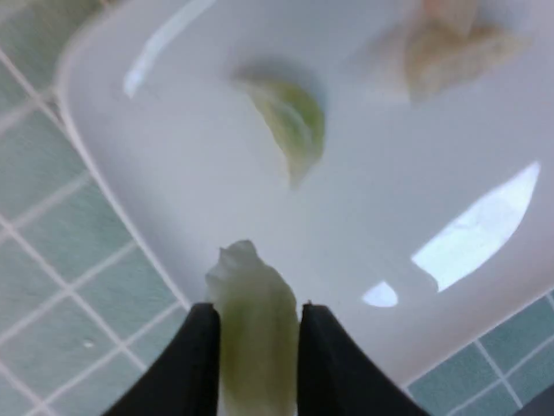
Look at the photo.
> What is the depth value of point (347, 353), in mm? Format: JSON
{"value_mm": 92}
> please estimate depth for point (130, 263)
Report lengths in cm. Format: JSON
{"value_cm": 23.7}
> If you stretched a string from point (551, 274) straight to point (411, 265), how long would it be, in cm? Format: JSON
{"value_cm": 8.2}
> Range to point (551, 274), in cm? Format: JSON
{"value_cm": 28.9}
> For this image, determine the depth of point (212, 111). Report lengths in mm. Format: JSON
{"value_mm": 228}
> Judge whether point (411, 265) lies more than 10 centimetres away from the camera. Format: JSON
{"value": true}
